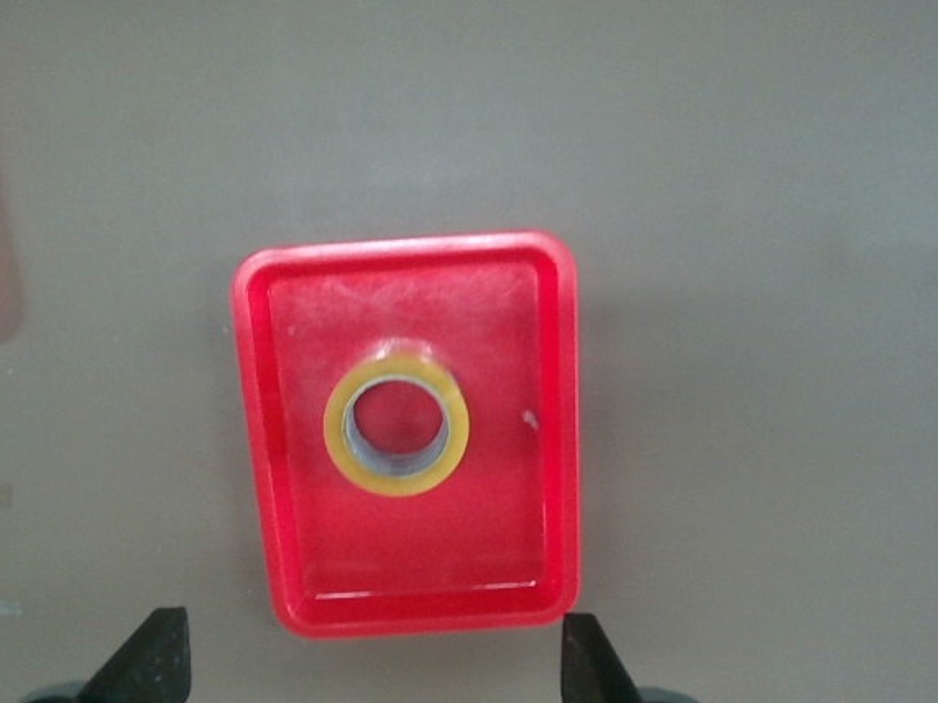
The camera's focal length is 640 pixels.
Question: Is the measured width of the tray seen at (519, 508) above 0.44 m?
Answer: No.

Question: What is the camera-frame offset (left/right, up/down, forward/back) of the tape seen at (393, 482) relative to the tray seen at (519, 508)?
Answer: 0.108 m left, 0.030 m up and 0.055 m back.

